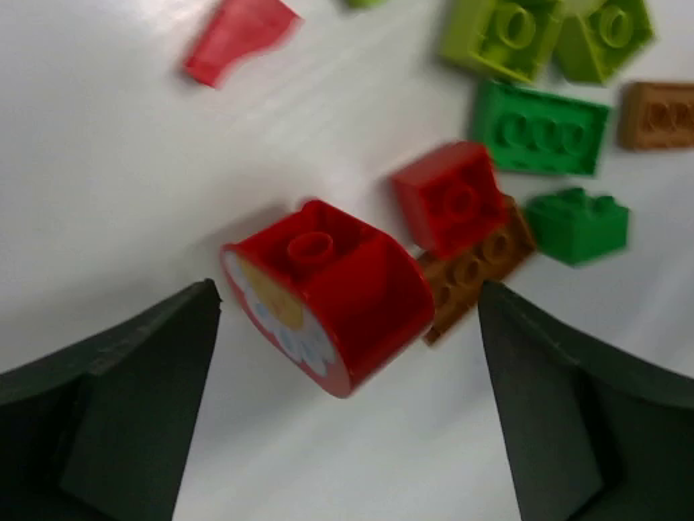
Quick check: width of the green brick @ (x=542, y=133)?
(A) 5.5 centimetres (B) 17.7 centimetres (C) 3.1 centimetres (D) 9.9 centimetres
(C) 3.1 centimetres
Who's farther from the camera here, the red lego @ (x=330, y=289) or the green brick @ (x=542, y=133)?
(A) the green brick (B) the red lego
(A) the green brick
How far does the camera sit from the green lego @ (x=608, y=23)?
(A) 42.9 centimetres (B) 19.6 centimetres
(B) 19.6 centimetres
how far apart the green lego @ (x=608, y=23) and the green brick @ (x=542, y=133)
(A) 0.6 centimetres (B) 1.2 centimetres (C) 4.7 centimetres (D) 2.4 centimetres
(C) 4.7 centimetres
